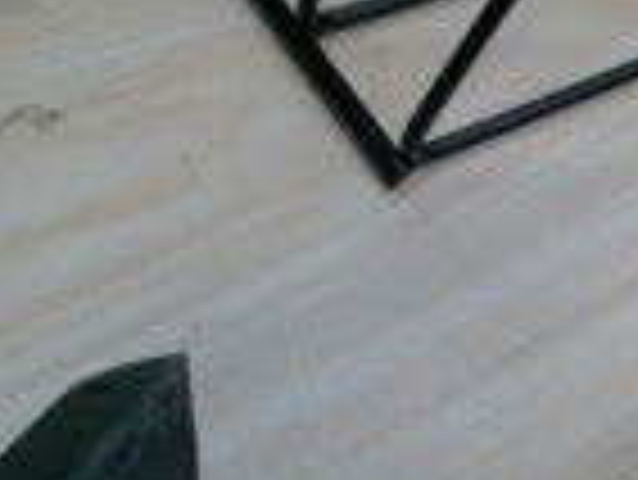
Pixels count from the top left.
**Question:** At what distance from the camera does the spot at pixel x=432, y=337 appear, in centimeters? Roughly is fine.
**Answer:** Estimated at 15 centimeters.

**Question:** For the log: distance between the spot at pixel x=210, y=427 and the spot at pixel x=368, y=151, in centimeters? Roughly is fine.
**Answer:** Just about 6 centimeters.

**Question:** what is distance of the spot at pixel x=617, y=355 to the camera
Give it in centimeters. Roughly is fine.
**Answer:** Roughly 15 centimeters from the viewpoint.

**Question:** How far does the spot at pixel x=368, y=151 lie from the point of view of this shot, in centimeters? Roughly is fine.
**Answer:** The depth is 17 centimeters.

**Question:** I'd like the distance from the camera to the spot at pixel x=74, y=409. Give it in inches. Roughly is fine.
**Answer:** Around 3 inches.

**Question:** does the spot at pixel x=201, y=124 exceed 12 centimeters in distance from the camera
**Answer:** Yes.

